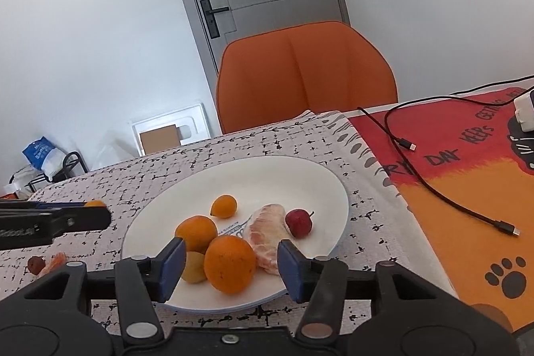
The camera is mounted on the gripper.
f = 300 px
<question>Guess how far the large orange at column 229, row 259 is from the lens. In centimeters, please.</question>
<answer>20.5 cm</answer>
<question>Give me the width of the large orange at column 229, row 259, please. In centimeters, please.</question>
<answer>3.8 cm</answer>
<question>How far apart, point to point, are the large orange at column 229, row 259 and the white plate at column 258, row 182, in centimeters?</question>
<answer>13.5 cm</answer>
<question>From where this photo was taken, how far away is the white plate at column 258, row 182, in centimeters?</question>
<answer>32.7 cm</answer>
